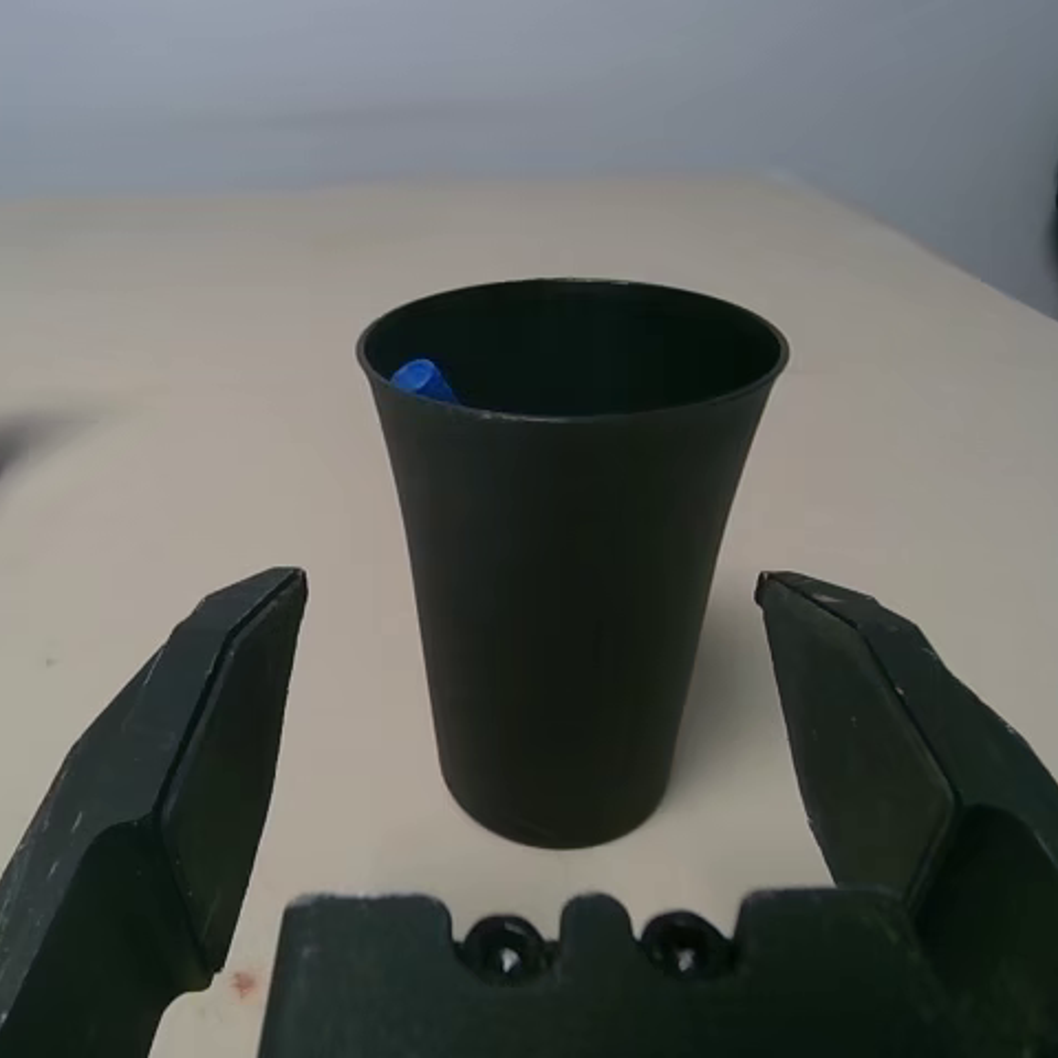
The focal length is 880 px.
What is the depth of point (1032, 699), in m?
0.244
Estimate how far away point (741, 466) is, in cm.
17.1
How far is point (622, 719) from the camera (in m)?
0.186
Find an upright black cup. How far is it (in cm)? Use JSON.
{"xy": [567, 554], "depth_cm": 15.5}
